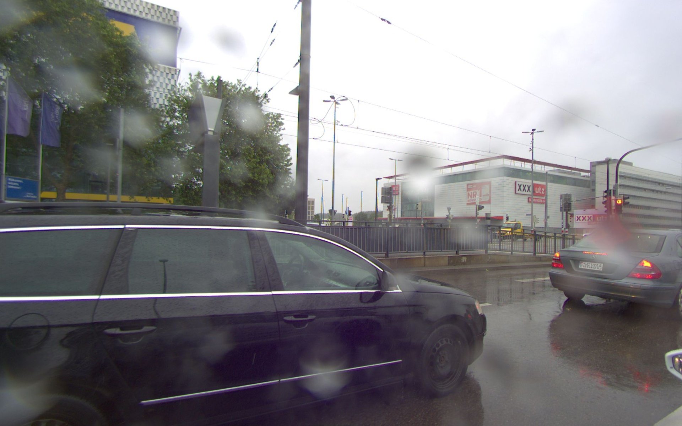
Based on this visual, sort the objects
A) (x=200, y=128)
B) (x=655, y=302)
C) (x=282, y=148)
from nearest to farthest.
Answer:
(x=655, y=302) < (x=200, y=128) < (x=282, y=148)

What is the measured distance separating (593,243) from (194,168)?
3432 centimetres

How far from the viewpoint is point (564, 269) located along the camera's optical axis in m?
6.30

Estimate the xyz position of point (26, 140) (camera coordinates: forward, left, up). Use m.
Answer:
(30.01, 27.22, 6.19)

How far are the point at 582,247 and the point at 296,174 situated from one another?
6.28 m

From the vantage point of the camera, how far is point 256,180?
3535cm

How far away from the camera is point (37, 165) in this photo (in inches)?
1052

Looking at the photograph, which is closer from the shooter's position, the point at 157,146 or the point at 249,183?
the point at 157,146

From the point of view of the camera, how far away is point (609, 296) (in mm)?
5649

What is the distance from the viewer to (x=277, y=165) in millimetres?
37995

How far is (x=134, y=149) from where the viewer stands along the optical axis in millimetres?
29971

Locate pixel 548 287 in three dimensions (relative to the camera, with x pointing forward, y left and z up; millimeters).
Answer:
(6500, -3812, -1281)

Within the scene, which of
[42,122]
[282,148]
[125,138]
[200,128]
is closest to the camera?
[200,128]

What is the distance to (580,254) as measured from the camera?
20.1 feet

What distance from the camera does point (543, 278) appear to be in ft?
21.1

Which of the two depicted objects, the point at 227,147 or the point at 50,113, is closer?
the point at 50,113

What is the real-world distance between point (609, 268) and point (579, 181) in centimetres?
150

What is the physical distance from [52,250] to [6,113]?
104 ft

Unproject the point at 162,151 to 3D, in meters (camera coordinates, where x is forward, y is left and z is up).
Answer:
(32.63, 16.89, 5.72)

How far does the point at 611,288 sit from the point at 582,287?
1.35 feet

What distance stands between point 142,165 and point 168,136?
18.2 feet

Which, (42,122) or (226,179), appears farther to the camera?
(226,179)

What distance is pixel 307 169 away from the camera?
349 inches
